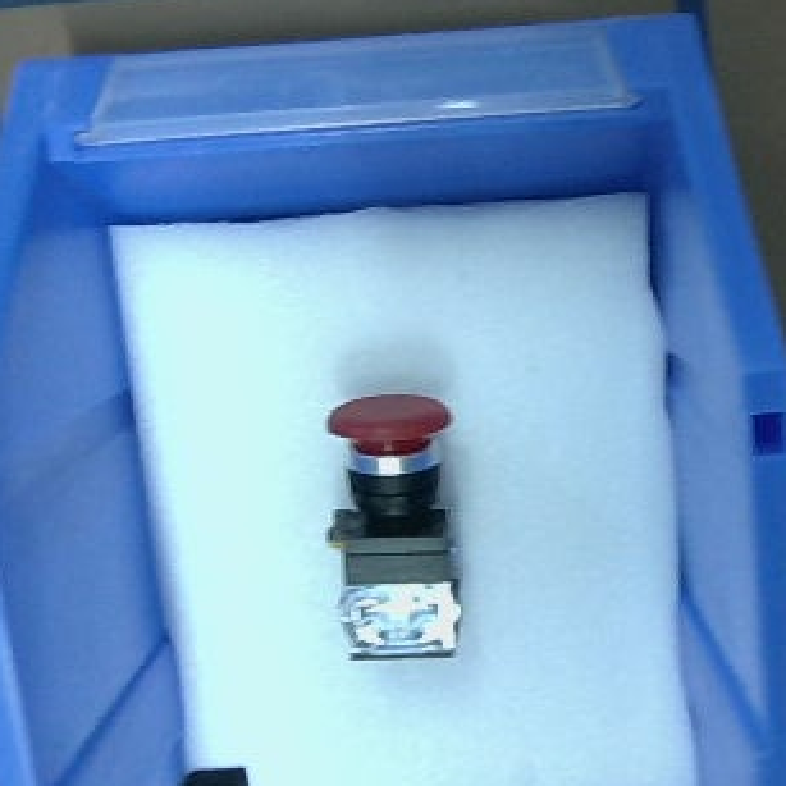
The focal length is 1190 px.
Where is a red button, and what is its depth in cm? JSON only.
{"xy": [390, 423], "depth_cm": 34.9}
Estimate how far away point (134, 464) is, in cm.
37.8
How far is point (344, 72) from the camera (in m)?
0.344
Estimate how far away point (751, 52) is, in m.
0.401
